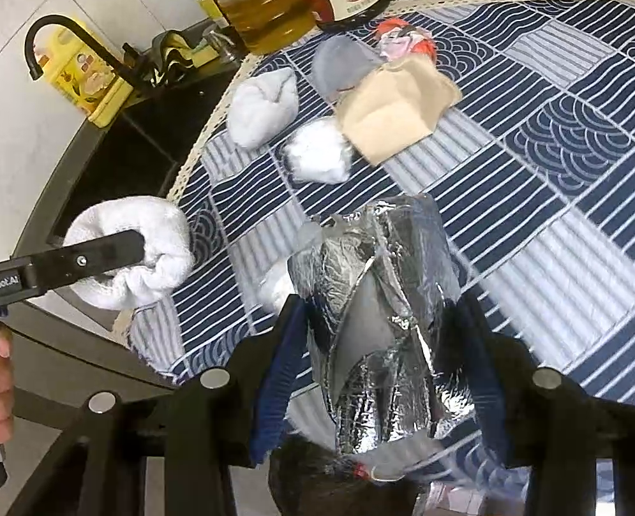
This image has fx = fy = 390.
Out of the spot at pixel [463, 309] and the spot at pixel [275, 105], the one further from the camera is the spot at pixel [275, 105].
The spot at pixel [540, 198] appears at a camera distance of 21cm.
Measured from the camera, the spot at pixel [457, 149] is 26cm away.
